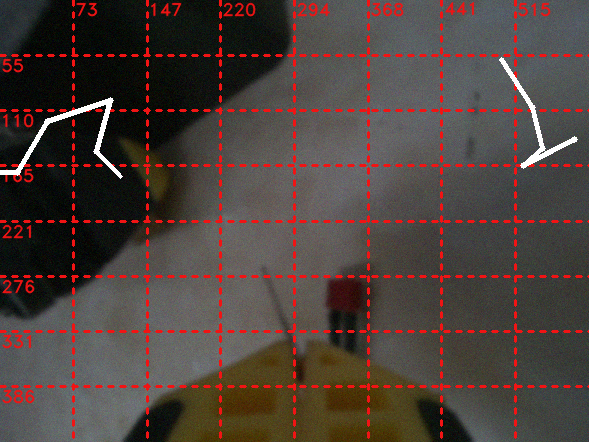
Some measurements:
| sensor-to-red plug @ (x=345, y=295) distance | 12.5 cm |
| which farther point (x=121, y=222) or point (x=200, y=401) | Point (x=121, y=222) |
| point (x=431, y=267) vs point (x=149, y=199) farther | Point (x=149, y=199) |
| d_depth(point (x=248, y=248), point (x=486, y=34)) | 5.8 cm |
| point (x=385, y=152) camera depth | 12.9 cm |
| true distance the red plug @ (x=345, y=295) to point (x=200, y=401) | 7.1 cm |
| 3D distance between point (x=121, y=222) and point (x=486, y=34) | 16.0 cm |
